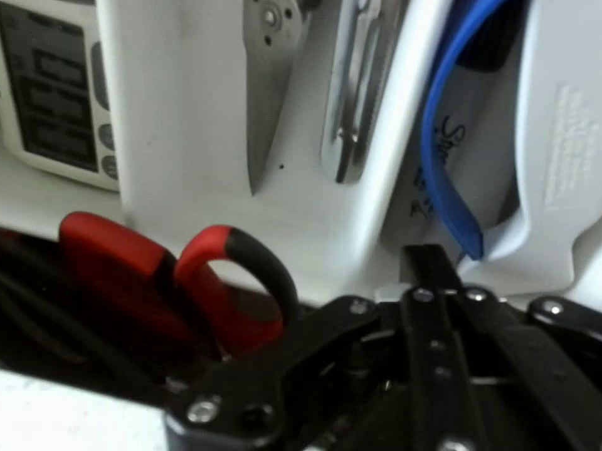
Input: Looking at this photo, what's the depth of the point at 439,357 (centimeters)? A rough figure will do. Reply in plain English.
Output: The z-distance from the camera to the point at 439,357 is 9 cm.
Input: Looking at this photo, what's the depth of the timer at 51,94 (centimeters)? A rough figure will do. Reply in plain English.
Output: The z-distance from the camera to the timer at 51,94 is 19 cm.
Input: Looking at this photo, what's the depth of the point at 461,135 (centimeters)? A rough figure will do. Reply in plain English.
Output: The z-distance from the camera to the point at 461,135 is 16 cm.
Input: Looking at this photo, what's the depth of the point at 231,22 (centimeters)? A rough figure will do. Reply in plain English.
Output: The z-distance from the camera to the point at 231,22 is 16 cm.
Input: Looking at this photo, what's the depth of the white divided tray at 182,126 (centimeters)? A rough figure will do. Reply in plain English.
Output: The z-distance from the camera to the white divided tray at 182,126 is 19 cm.
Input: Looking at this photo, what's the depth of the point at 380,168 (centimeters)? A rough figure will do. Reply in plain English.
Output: The z-distance from the camera to the point at 380,168 is 15 cm.
